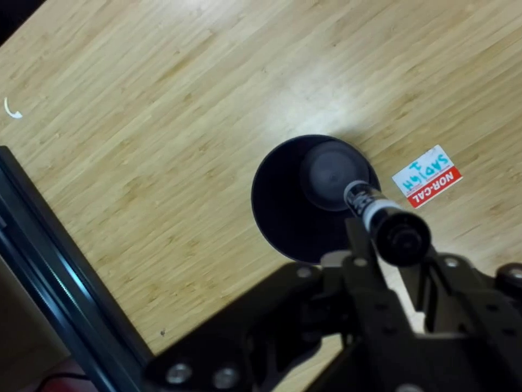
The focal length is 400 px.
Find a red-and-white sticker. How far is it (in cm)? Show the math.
Pixel: (428, 177)
Opposite edges: (403, 194), (451, 160)
Apparent size = √((451 - 403)² + (194 - 160)²) = 59 px
Real size ≈ 5.1 cm
Depth = focal length × real size / apparent size = 400 × 5.1 / 59 = 34.6 cm
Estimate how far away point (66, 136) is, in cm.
41.4
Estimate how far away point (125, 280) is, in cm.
44.2
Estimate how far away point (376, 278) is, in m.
0.119
